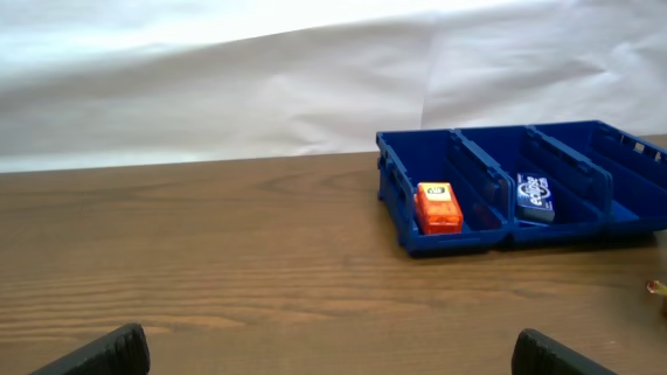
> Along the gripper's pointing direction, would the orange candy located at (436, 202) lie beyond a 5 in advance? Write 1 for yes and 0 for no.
1
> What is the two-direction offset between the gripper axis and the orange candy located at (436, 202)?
9.9 cm right / 9.3 cm down
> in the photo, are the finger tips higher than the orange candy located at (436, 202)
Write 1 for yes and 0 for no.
0
